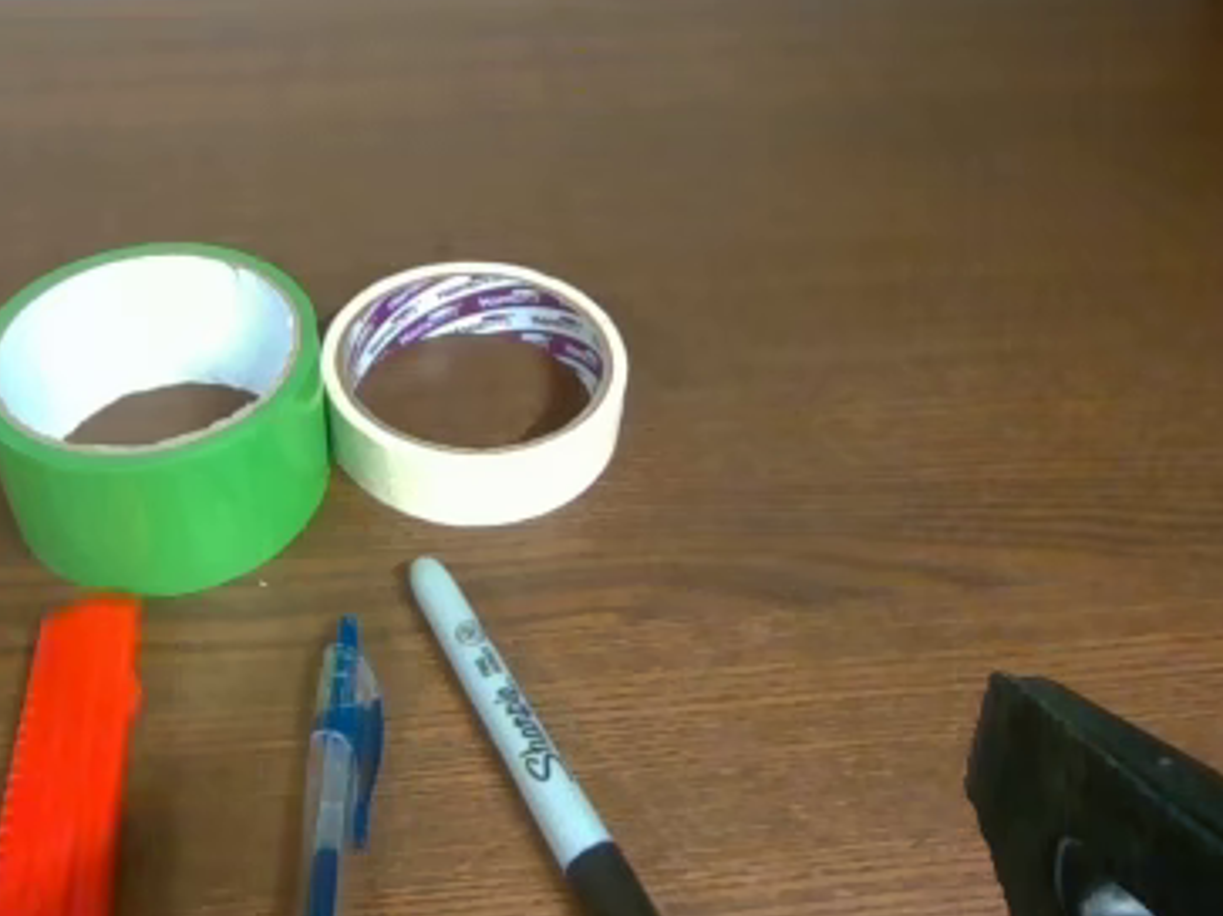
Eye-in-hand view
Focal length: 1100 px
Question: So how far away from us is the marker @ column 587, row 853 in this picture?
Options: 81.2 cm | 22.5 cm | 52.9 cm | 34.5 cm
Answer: 22.5 cm

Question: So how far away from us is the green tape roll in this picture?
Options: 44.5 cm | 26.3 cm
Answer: 26.3 cm

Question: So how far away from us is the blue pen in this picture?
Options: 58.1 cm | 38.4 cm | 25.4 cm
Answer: 25.4 cm

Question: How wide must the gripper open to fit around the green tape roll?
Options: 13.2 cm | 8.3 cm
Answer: 8.3 cm

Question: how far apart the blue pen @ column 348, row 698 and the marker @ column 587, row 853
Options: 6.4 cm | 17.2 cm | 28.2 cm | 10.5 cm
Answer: 6.4 cm

